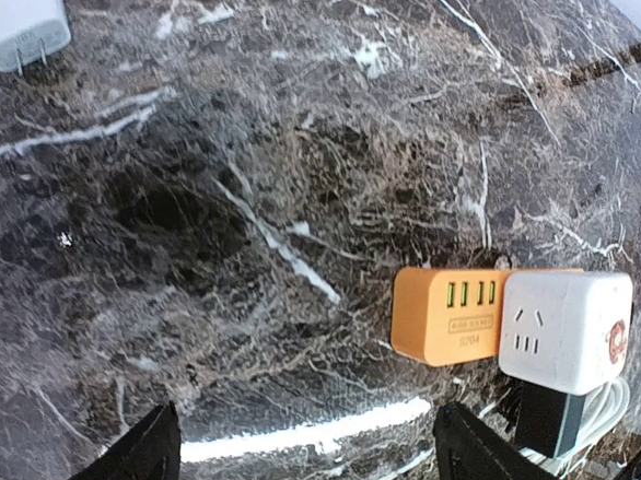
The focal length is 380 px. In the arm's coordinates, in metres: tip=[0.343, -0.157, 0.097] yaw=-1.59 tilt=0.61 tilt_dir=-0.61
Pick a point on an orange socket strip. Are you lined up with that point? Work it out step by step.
Orange socket strip: pixel (447, 309)
Going straight down, the gripper lands at: (247, 355)
Offset right in the picture ≈ 0.093 m
Offset up in the picture ≈ 0.020 m
Picture right, in the arm's axes = (cos(yaw), sin(yaw)) = (cos(-1.59), sin(-1.59)) = (-0.019, -1.000)
Picture up, in the arm's axes = (-sin(yaw), cos(yaw)) = (1.000, -0.019)
Move = offset right · picture right + offset up · picture up = 0.093 · (-0.019, -1.000) + 0.020 · (1.000, -0.019) = (0.018, -0.093) m
Goal = tip + move = (0.343, -0.157) + (0.018, -0.093) = (0.361, -0.250) m
Distance to move = √(0.018² + (-0.093)²) = 0.095 m
Lined up (within 0.02 m)? 0.095 ≥ 0.02, so no
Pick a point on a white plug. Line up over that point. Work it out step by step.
White plug: pixel (564, 339)
Going straight down, the gripper lands at: (247, 355)
Offset right in the picture ≈ 0.127 m
Offset up in the picture ≈ 0.005 m
Picture right, in the arm's axes = (cos(yaw), sin(yaw)) = (cos(-1.59), sin(-1.59)) = (-0.019, -1.000)
Picture up, in the arm's axes = (-sin(yaw), cos(yaw)) = (1.000, -0.019)
Move = offset right · picture right + offset up · picture up = 0.127 · (-0.019, -1.000) + 0.005 · (1.000, -0.019) = (0.003, -0.127) m
Goal = tip + move = (0.343, -0.157) + (0.003, -0.127) = (0.346, -0.284) m
Distance to move = √(0.003² + (-0.127)²) = 0.127 m
Lined up before moving (within 0.02 m)? 0.127 ≥ 0.02, so no
